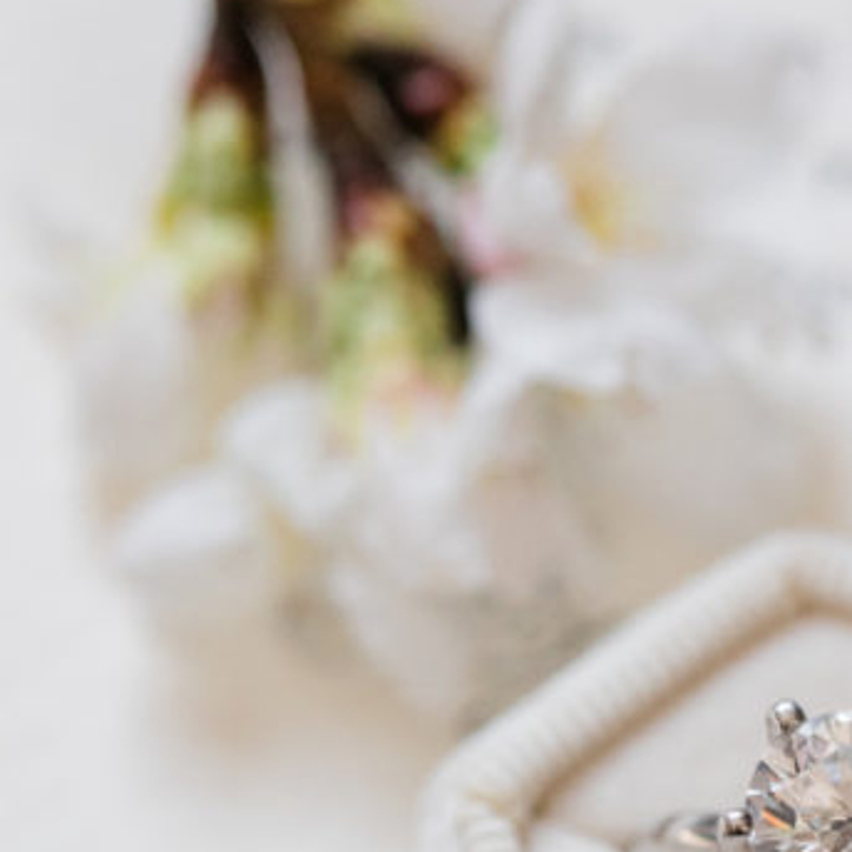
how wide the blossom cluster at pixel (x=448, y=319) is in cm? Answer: About 4.3 cm
